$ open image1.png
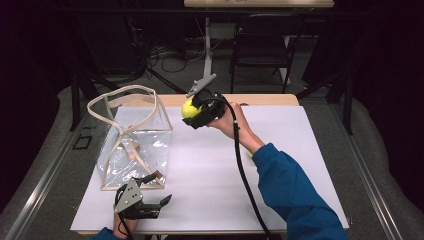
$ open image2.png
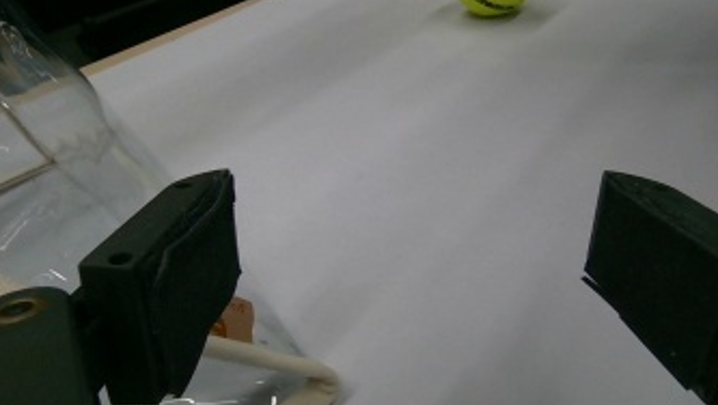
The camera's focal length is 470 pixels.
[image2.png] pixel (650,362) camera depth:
6in
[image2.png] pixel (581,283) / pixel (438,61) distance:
8in
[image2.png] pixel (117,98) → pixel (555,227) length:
13in
